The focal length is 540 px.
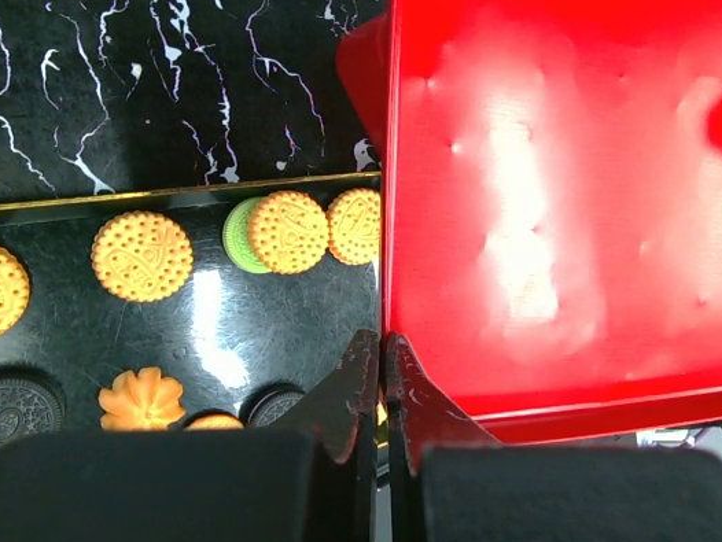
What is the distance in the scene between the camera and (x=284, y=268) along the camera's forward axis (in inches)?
12.13

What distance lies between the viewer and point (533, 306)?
16.2 cm

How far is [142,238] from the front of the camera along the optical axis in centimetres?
28.0

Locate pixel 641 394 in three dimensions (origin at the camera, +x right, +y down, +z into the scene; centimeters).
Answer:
(9.7, 4.3, 17.8)

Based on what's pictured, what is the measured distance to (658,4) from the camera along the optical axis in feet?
0.48

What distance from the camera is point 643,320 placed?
0.17 metres

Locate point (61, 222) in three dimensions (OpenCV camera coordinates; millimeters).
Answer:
(-149, -24, 273)

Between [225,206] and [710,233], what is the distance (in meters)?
0.24

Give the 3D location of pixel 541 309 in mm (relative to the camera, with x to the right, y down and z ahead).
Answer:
(56, 12, 163)

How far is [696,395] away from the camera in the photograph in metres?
0.18

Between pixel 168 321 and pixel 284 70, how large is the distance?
0.16 metres

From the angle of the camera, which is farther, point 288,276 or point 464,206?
point 288,276

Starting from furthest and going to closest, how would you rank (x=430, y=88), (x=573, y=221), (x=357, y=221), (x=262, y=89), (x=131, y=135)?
(x=357, y=221), (x=262, y=89), (x=131, y=135), (x=573, y=221), (x=430, y=88)

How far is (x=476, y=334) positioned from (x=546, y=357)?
0.03 metres

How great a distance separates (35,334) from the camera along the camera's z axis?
0.27 metres

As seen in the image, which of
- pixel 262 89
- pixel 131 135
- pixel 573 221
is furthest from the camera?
pixel 262 89

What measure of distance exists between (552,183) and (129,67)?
0.23 meters

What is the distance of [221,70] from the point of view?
0.987ft

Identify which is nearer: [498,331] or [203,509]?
[203,509]

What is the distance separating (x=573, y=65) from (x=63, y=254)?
25.0 centimetres

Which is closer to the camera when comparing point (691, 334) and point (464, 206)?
point (464, 206)

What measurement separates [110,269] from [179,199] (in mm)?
51

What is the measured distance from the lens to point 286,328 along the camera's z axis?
337mm
